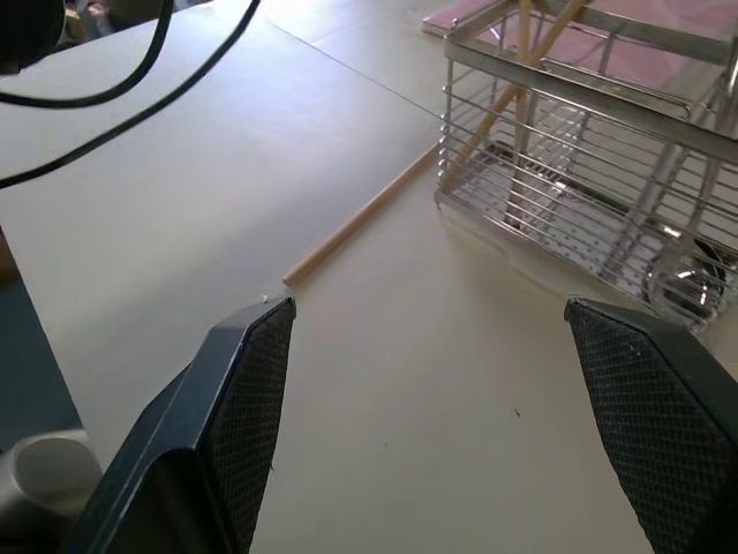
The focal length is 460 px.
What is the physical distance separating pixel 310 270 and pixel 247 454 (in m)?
0.269

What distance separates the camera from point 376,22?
61.1 centimetres

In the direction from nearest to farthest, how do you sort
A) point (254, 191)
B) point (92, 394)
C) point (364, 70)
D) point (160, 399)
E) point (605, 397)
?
point (160, 399), point (605, 397), point (92, 394), point (254, 191), point (364, 70)

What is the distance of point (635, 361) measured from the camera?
0.243 feet

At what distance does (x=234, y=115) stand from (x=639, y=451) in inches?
19.14

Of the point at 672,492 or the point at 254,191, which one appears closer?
the point at 672,492

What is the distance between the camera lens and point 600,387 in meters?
0.087

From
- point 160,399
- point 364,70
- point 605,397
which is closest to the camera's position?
point 160,399

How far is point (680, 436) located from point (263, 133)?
450 millimetres

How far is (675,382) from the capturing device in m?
0.064

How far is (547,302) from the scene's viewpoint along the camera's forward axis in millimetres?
303

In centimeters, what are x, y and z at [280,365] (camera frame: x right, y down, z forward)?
(-1.6, 1.7, 8.8)

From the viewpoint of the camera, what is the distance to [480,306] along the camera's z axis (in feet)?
1.000

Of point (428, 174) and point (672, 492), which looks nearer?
point (672, 492)

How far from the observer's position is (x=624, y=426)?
7.7 centimetres

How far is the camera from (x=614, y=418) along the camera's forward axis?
0.081 m

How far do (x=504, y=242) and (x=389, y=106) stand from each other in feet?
0.709

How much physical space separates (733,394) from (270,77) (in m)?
0.552

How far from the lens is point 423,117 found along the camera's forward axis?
0.457 metres

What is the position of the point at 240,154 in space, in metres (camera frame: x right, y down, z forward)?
(-0.118, -0.117, 0.434)

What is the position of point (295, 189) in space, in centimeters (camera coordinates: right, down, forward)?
(-5.9, -7.6, 39.6)

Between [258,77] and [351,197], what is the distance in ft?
0.810

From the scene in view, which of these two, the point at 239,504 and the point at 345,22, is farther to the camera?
the point at 345,22
